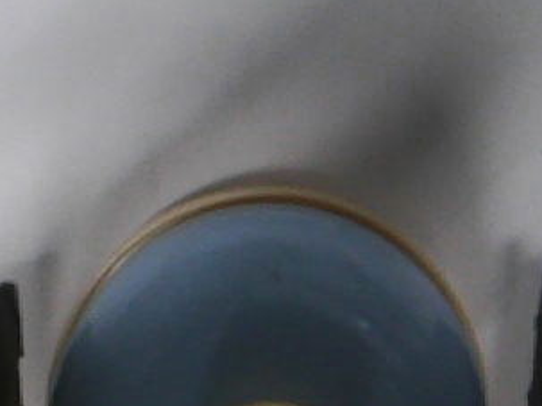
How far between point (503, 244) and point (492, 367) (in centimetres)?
1.9

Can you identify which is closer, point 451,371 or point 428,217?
point 451,371

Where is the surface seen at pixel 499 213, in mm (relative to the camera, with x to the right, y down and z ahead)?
(36, 2, 140)

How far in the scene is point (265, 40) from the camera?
0.456 ft

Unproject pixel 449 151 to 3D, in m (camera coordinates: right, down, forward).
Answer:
(0.029, -0.008, 0.140)

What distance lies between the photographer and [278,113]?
0.457 ft

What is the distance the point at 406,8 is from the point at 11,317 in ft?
0.25

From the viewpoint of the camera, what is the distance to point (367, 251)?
0.11 metres

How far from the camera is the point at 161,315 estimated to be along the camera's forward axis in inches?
4.35

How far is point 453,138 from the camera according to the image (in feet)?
0.46

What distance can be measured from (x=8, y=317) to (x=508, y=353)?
0.08 meters

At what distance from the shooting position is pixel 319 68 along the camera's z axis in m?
0.14

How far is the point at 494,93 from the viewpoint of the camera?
5.51 inches

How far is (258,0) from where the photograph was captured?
139 mm

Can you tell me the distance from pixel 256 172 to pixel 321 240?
2.9 cm

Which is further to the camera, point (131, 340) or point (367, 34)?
point (367, 34)

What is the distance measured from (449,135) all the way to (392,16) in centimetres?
2.1

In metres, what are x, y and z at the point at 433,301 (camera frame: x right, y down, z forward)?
(0.021, 0.013, 0.114)

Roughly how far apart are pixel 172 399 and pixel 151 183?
0.04m

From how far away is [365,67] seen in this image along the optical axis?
0.458 ft

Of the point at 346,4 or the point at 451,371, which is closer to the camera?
the point at 451,371
